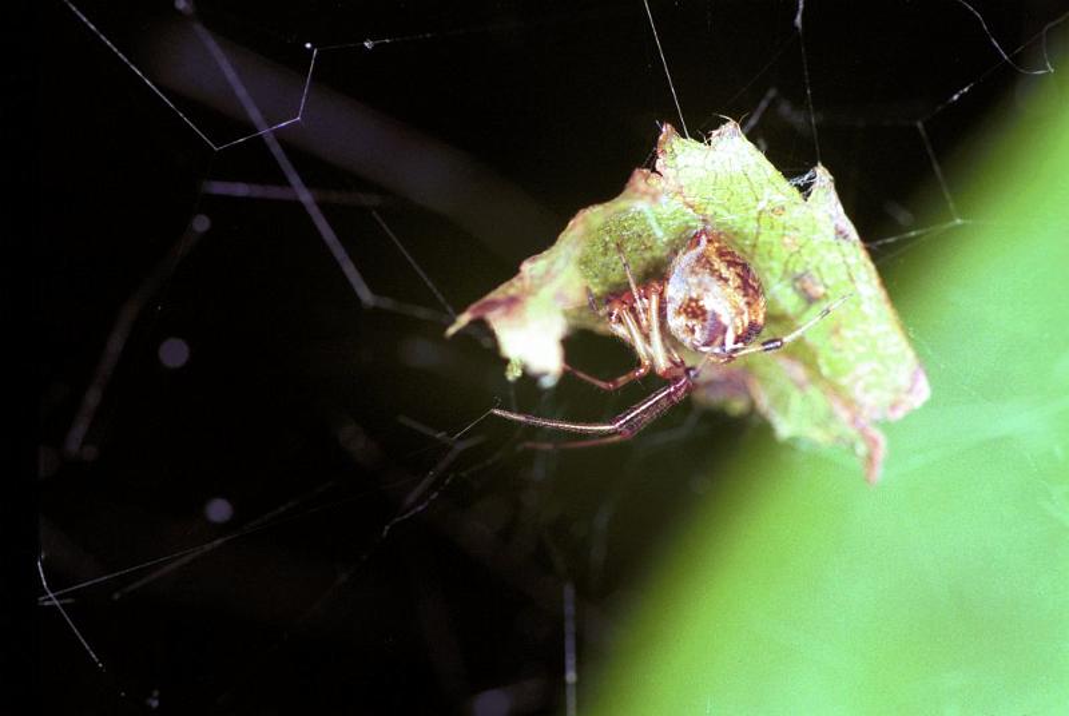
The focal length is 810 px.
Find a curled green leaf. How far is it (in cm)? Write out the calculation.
Position in the image: (786, 266)
Opposite edges: (561, 234), (922, 370)
Apparent size = sqrt((922 - 561)^2 + (370 - 234)^2) = 386 px
Physical size: about 1.2 cm
Depth = focal length * physical size / apparent size = 810 * 1.2 / 386 = 2.5 cm
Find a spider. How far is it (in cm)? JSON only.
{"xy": [671, 321], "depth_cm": 2.4}
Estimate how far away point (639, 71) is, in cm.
2.5
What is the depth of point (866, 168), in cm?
3.3
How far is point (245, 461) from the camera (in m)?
0.027
